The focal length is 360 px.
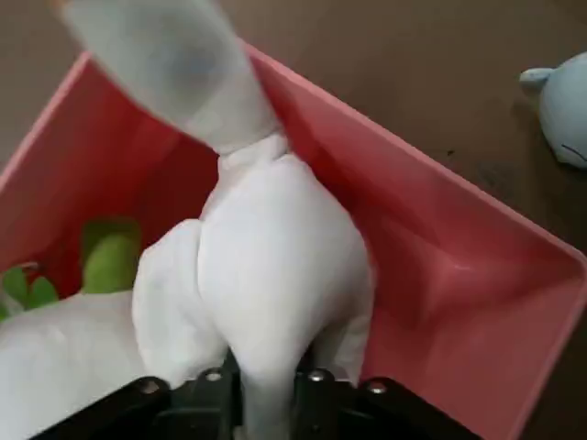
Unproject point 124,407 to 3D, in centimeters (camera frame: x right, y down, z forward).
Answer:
(-4.5, 5.0, 9.4)

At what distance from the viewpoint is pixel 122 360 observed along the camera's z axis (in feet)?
0.45

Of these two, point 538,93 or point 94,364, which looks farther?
point 538,93

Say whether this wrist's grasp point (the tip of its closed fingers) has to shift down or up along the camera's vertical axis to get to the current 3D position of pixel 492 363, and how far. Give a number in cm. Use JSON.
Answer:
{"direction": "down", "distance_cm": 1.9}

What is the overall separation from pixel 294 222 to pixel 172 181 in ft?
0.44

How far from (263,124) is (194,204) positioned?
105 millimetres

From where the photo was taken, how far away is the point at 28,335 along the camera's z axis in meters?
0.14

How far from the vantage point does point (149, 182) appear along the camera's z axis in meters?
0.23

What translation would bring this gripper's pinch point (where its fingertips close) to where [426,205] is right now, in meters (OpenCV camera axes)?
(0.082, -0.063, 0.043)

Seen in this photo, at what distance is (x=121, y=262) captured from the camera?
0.513ft

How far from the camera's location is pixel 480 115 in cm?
26.4

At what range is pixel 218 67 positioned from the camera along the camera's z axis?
0.13 metres

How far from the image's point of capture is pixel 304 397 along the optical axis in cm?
9.8

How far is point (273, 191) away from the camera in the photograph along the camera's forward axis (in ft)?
0.45

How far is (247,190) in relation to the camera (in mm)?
138

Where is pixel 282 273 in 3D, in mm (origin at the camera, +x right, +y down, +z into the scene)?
(-4, 18, 122)

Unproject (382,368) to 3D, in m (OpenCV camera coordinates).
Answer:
(0.061, 0.102, 0.246)

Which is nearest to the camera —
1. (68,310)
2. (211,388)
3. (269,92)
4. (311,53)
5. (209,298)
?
(211,388)

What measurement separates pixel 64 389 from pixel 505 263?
0.22 m

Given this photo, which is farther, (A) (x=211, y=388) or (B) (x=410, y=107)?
(B) (x=410, y=107)

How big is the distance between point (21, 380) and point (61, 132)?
98mm

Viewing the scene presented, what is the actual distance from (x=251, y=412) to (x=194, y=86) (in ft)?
0.39

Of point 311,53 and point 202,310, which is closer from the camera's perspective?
point 202,310

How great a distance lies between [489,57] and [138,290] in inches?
11.31

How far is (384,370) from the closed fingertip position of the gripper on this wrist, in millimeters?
125

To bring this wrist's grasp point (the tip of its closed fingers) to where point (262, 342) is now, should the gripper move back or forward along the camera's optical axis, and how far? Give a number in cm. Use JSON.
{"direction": "back", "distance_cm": 3.9}

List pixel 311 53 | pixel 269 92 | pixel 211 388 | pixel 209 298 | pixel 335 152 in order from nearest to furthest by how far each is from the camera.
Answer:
pixel 211 388 < pixel 209 298 < pixel 269 92 < pixel 335 152 < pixel 311 53
